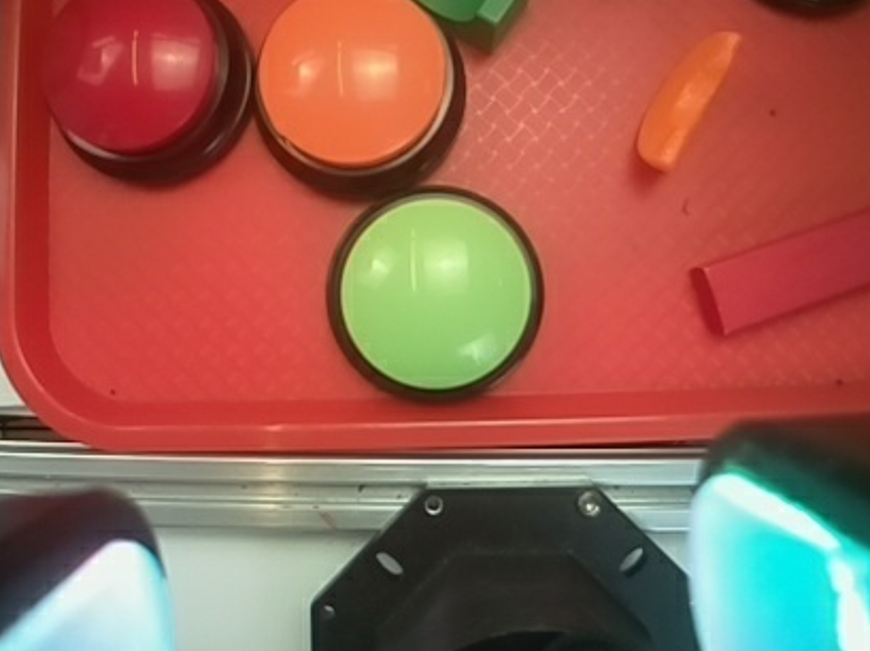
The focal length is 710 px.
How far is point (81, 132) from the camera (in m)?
0.270
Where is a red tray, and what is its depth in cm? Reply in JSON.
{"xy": [220, 381], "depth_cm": 29.1}
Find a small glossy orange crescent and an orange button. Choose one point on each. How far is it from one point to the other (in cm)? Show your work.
Small glossy orange crescent: pixel (686, 96), depth ≈ 27.7 cm
Orange button: pixel (356, 77), depth ≈ 26.4 cm
Offset across the image ≈ 13.0 cm
Depth offset = 27.7 - 26.4 = 1.3 cm
Distance = sqrt(offset across the image^2 + depth offset^2) = sqrt(13.0^2 + 1.3^2) = 13.1 cm
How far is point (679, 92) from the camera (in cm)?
27.8
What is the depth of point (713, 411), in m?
0.284
